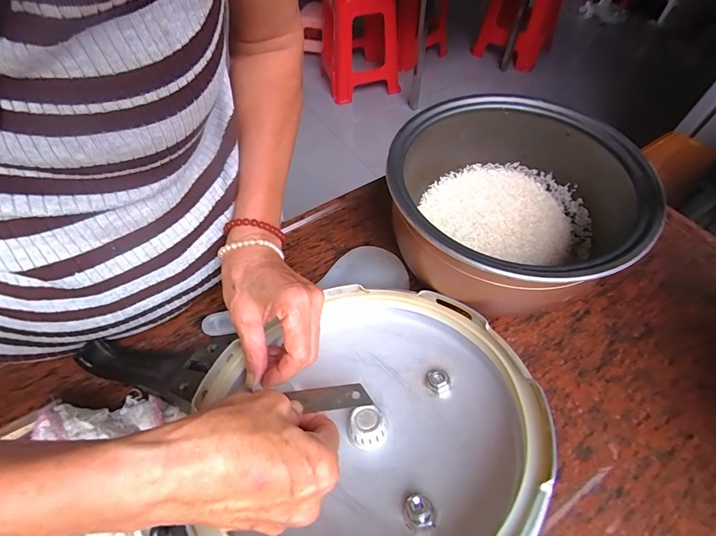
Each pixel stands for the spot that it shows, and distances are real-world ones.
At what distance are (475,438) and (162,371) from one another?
9.74 inches

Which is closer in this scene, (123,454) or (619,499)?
(123,454)

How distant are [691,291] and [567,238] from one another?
126 millimetres

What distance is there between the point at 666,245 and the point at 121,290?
504 mm

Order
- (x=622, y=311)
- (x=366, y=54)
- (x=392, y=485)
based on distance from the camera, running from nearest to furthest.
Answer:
(x=392, y=485), (x=622, y=311), (x=366, y=54)

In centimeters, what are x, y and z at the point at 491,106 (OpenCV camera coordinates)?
(12.3, -14.9, 33.2)

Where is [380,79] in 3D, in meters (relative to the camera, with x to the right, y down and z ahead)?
(0.108, -0.906, 1.729)

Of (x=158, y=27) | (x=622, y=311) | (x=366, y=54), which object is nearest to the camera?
(x=158, y=27)

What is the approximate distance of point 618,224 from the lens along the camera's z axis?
299 mm

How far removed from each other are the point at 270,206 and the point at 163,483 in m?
0.212

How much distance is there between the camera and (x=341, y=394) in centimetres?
25.6

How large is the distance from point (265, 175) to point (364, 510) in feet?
0.821

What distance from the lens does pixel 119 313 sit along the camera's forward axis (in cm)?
27.6

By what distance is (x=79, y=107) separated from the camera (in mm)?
173

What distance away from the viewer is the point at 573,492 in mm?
252

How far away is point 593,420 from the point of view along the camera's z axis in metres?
0.278

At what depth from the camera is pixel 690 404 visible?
280 millimetres

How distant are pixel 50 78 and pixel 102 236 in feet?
0.333

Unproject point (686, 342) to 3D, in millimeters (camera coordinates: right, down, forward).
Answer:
(280, 63, 307)

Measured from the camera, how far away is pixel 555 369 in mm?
302

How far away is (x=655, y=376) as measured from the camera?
29.3cm

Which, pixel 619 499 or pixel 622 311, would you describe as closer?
pixel 619 499
